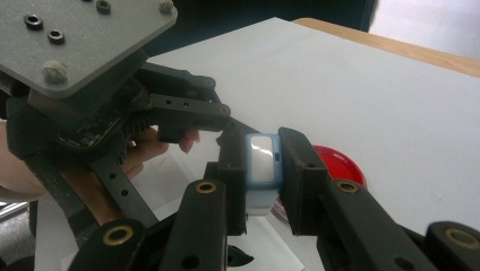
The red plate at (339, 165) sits two hundred twelve millimetres from the camera.
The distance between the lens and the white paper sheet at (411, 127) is two hundred fifty-seven millimetres.
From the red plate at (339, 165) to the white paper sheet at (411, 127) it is one hundred eleven millimetres.
